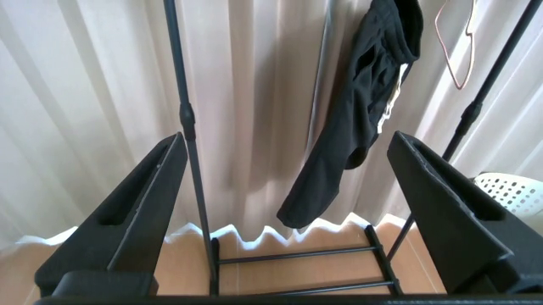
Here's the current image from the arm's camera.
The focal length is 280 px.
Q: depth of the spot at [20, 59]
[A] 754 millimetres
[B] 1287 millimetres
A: A
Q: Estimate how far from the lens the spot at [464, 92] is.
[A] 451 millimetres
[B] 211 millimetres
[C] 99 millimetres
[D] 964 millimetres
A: D
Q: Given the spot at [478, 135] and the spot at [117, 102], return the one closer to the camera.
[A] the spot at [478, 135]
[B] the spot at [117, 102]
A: B
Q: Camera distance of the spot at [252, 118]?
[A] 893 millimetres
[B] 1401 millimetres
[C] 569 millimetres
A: A
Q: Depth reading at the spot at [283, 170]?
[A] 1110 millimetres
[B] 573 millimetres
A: A
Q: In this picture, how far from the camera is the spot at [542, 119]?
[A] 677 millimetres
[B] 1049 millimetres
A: B
